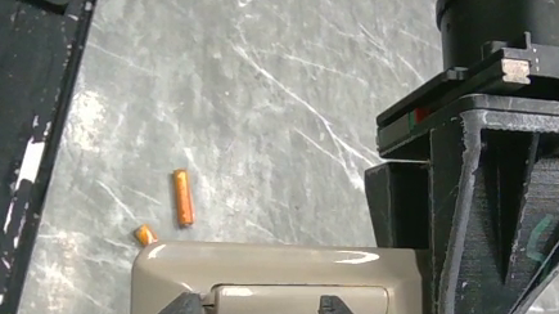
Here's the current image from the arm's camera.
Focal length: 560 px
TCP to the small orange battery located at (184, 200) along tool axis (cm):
21.1
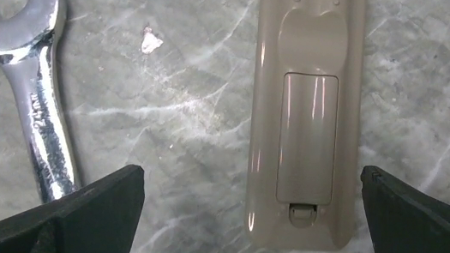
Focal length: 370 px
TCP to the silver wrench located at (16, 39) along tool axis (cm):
5.9
